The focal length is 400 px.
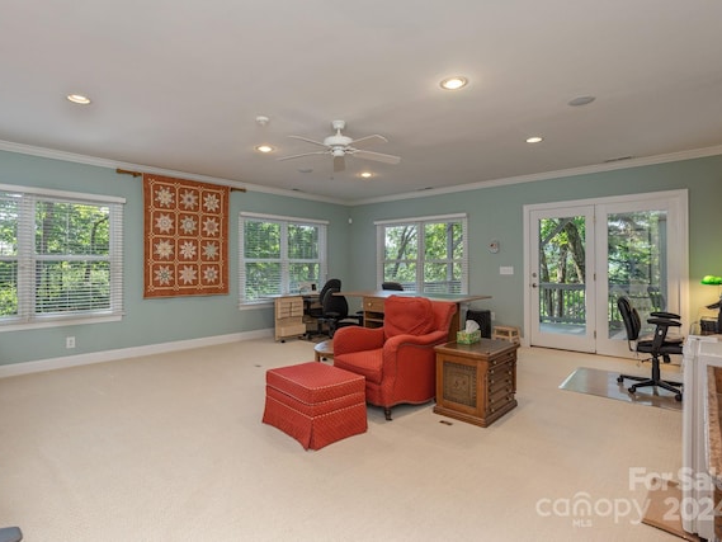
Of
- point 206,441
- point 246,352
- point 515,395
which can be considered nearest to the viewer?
point 206,441

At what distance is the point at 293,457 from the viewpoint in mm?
2454

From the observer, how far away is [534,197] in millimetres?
5730

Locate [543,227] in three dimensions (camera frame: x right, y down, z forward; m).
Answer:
(2.61, -0.62, 5.70)

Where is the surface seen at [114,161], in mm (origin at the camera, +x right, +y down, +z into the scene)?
(-3060, -1356, 4851)

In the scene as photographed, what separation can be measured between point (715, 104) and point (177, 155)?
5.21m

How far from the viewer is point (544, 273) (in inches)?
224

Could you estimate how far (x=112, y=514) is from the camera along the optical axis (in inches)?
74.1

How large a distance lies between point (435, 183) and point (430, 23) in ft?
13.9

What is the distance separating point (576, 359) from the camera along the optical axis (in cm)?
499

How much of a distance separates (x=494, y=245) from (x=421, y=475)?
14.7 feet

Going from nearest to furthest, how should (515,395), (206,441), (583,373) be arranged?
1. (206,441)
2. (515,395)
3. (583,373)

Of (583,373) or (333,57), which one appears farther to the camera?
(583,373)

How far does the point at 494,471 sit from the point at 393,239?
5.47 metres

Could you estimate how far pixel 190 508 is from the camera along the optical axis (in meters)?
1.94

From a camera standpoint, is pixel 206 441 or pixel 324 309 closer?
pixel 206 441

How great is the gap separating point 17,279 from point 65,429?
7.87 feet

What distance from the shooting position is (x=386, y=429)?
9.45 ft

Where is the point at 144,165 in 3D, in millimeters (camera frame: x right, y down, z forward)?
(-2824, -1370, 5086)

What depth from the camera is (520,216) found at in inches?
231

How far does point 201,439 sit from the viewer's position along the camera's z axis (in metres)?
2.69

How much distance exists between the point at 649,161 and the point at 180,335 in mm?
6458

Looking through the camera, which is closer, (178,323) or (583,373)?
(583,373)
